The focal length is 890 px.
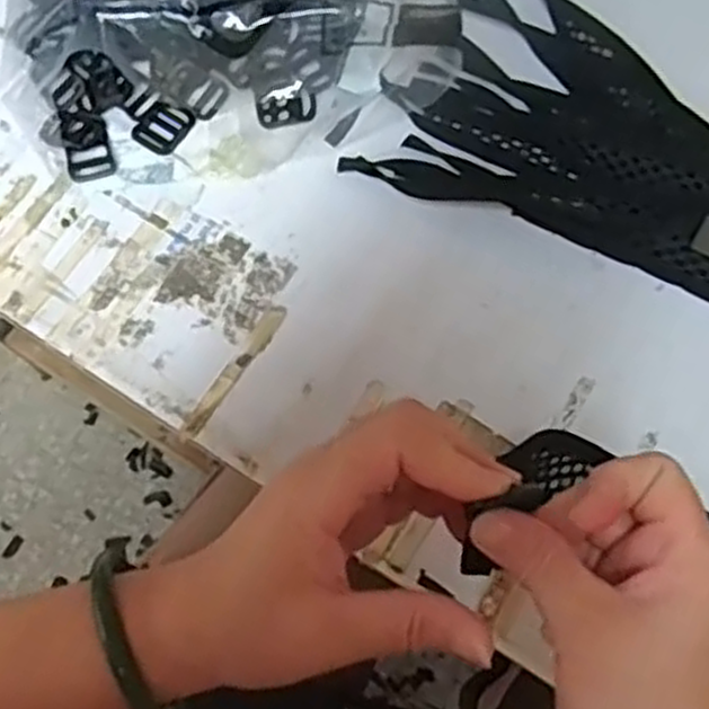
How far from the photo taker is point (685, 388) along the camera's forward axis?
0.489 meters

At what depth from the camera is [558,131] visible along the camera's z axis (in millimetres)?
517

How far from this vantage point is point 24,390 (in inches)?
48.34

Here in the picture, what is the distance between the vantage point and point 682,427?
0.485 metres

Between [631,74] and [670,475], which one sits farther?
[631,74]

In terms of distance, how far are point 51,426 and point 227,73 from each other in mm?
807

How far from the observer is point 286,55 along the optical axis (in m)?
0.535

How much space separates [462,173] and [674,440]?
193 mm

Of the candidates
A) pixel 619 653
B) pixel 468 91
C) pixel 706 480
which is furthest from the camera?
pixel 468 91

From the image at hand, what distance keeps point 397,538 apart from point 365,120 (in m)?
0.242

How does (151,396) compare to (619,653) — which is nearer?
(619,653)

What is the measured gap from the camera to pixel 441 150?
20.56 inches

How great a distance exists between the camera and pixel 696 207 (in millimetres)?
490

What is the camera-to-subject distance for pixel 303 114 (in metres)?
0.526

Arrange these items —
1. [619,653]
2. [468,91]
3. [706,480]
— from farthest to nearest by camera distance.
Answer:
[468,91] → [706,480] → [619,653]

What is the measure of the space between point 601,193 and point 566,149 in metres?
0.034

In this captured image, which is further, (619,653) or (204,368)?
(204,368)

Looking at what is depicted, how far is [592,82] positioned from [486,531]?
326 millimetres

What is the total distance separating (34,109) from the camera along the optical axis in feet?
1.700

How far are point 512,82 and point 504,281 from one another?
0.127m

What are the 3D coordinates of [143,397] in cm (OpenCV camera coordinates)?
(-11.3, 2.2, 48.5)

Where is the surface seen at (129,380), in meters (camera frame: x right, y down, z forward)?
(-0.121, 0.013, 0.487)

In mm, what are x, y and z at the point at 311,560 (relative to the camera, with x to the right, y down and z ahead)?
(-14, 69, 308)
